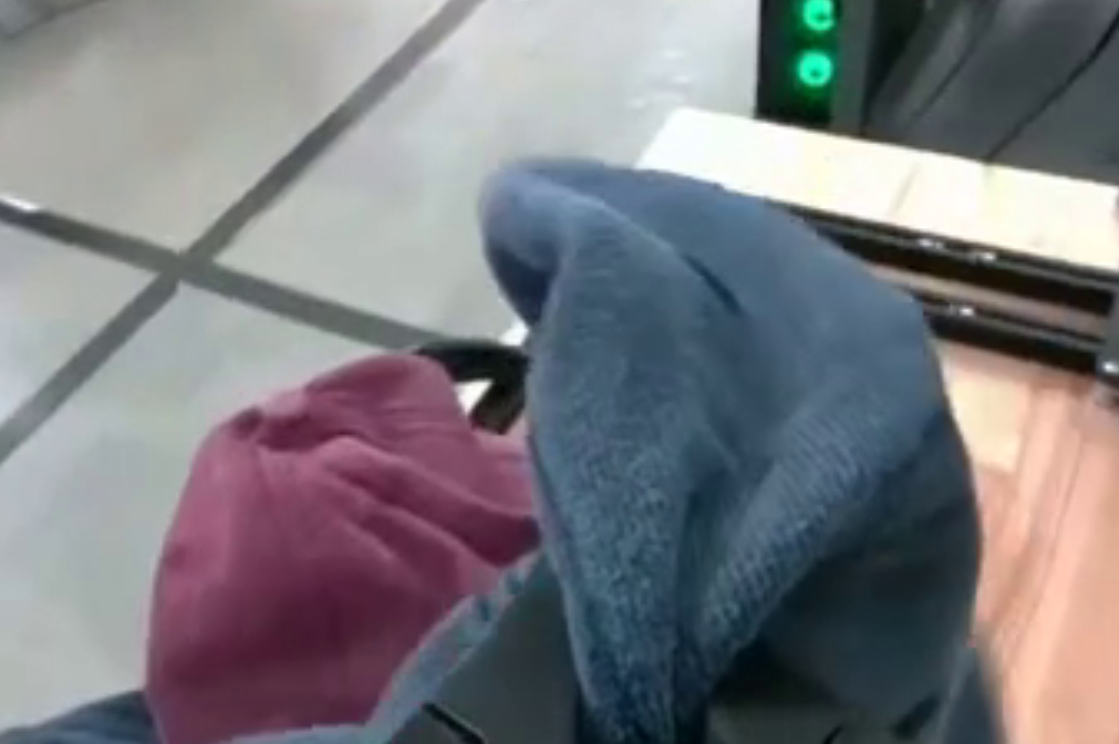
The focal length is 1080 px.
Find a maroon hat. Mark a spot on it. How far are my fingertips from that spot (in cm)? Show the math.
Where the fingertips would meet: at (604, 645), depth ~ 11.0 cm
Maroon hat: at (353, 516), depth ~ 33.6 cm
Ahead = object depth - fingertip depth = 33.6 - 11.0 = 22.6 cm
Right of the fingertips ~ -5.7 cm
Down from the fingertips ~ -0.1 cm
Straight-line distance = sqrt(ahead**2 + right**2 + down**2) = sqrt(22.6**2 + (-5.7)**2 + (-0.1)**2) = 23.3 cm
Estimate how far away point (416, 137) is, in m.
2.402
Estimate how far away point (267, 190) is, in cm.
235.5
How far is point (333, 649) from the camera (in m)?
0.328
